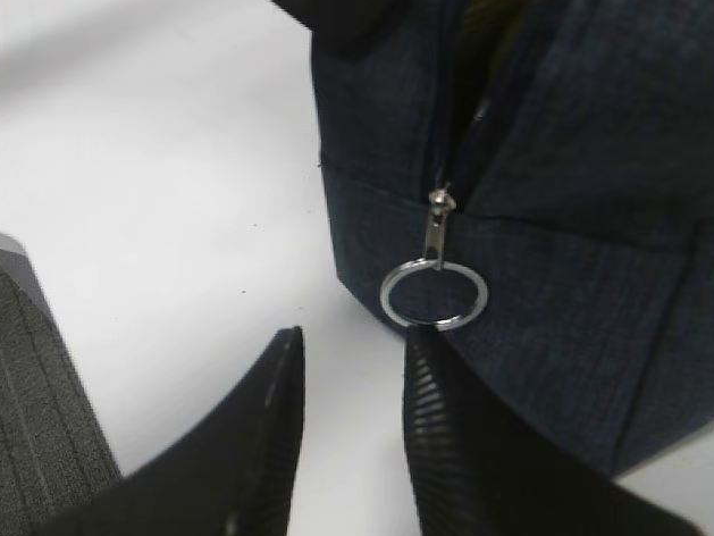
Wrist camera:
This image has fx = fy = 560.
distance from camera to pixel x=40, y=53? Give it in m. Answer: 0.436 meters
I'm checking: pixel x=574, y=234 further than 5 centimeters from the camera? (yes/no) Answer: yes
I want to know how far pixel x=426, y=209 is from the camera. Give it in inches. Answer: 5.7 inches
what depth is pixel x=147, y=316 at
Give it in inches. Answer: 9.8 inches
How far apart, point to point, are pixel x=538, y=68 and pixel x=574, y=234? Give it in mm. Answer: 50 millimeters
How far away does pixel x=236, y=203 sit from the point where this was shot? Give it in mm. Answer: 290 millimeters
